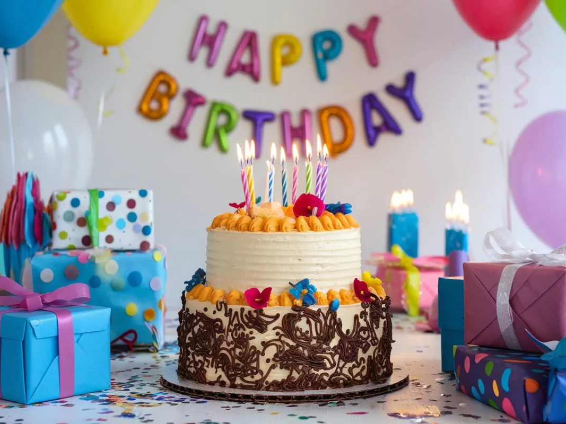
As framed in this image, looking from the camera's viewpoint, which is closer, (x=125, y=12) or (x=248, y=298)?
(x=248, y=298)

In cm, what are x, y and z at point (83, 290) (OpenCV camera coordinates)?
(-67, 26, 258)

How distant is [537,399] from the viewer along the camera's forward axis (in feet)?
6.73

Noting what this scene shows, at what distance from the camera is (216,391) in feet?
7.86

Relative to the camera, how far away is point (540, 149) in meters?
3.70

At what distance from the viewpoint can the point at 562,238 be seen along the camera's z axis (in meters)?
3.72

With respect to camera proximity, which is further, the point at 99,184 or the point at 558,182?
the point at 99,184

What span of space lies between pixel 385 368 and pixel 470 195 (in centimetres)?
235

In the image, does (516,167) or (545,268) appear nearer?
(545,268)

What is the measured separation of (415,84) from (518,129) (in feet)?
2.22

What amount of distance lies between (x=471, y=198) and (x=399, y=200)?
767mm

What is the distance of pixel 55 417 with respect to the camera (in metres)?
2.18

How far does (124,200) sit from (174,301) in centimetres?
153

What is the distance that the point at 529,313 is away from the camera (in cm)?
231

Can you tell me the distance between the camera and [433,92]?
4.68 metres

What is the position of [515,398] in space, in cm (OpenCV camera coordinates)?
(64, 51, 211)

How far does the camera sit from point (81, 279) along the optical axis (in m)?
3.15

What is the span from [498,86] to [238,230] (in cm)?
272

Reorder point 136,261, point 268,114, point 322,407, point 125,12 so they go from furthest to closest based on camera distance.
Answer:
point 268,114 → point 125,12 → point 136,261 → point 322,407

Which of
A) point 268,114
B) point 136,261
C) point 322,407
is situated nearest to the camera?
point 322,407

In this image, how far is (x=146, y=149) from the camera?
466 centimetres

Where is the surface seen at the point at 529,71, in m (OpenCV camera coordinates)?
(1.49, -0.85, 4.65)

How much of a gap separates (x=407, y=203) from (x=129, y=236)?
64.1 inches
